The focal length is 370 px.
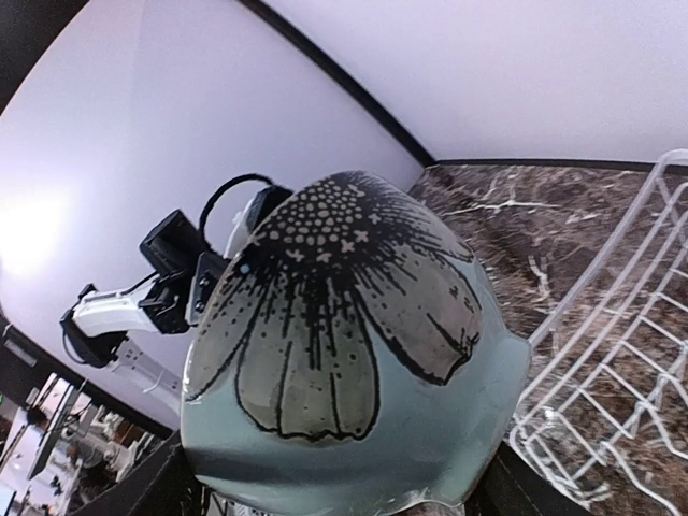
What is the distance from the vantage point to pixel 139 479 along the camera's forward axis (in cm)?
6.6

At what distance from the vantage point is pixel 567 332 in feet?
1.117

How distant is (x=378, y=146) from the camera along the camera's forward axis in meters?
0.887

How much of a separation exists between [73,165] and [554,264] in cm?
93.9

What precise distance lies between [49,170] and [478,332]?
93.0cm

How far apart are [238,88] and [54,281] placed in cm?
63.5

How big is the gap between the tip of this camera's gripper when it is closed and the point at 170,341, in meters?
0.857

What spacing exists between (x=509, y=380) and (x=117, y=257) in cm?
86.6

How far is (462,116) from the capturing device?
0.650m

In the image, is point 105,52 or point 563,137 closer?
point 563,137

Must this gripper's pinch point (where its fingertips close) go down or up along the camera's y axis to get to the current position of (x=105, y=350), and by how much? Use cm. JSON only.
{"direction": "down", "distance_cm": 10.4}

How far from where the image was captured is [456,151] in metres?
0.791

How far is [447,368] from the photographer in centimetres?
7.2

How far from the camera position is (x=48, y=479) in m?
2.361

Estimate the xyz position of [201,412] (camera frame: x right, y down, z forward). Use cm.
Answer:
(-2.8, 3.2, 6.9)

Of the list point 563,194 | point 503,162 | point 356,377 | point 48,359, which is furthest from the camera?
point 48,359

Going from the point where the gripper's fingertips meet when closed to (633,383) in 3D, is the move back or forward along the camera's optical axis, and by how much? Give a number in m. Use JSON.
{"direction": "forward", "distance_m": 0.152}

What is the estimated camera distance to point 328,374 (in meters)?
0.068

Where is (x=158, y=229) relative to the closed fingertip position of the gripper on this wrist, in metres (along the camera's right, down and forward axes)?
(-0.191, -0.084, 0.275)

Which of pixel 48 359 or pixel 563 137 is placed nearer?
pixel 563 137

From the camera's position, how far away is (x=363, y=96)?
834mm

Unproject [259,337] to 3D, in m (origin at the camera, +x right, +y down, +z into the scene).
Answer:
(-0.014, 0.015, 0.069)

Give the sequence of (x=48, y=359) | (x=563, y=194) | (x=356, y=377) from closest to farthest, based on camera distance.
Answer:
(x=356, y=377) → (x=563, y=194) → (x=48, y=359)

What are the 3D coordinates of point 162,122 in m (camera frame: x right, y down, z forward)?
(-0.383, -0.307, 0.725)

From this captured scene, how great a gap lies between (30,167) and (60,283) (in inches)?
11.35

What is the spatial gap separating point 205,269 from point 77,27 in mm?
806

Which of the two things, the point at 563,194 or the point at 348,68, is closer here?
the point at 563,194
